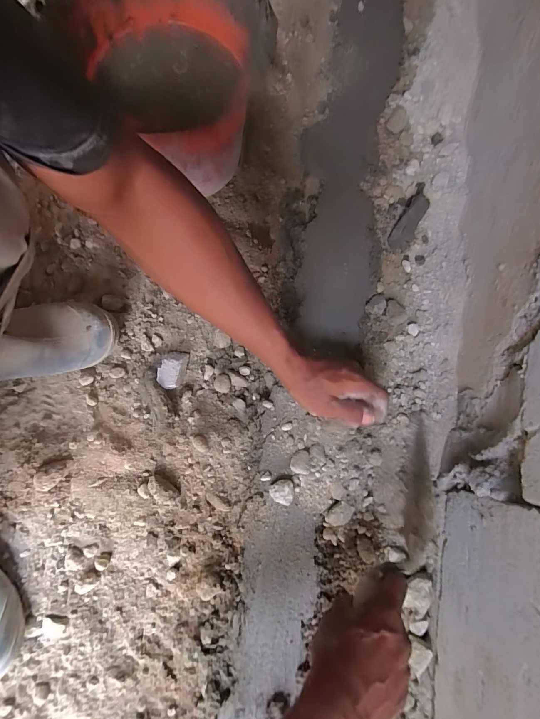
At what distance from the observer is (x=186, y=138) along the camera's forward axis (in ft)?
1.256

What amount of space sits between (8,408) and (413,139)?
30.51 inches

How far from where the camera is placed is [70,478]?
438 mm

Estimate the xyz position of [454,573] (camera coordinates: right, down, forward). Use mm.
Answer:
(213, 247, 378)

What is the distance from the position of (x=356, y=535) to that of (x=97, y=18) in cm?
77.3

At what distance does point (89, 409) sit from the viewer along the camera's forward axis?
463 mm

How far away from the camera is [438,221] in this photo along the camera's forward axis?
1.756 feet

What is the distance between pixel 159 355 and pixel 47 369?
5.62 inches

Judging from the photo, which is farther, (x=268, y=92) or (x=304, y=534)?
(x=268, y=92)

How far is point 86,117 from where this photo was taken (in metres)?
0.178

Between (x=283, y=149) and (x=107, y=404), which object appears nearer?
(x=107, y=404)

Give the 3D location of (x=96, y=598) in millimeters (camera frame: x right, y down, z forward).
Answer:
(-219, 301, 415)

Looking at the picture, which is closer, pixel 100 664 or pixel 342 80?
pixel 100 664

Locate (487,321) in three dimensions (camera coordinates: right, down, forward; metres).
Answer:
(0.275, -0.048, 0.415)

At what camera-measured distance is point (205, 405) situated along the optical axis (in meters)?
0.480

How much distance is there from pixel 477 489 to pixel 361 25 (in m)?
0.859

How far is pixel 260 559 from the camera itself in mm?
404

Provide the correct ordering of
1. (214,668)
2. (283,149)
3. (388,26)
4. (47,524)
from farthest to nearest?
(388,26)
(283,149)
(47,524)
(214,668)

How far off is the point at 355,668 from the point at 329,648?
0.022 metres

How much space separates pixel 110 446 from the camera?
0.450 metres

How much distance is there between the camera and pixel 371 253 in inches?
20.64

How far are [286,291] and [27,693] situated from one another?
1.962 ft

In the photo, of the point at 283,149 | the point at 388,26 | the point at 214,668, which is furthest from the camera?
the point at 388,26
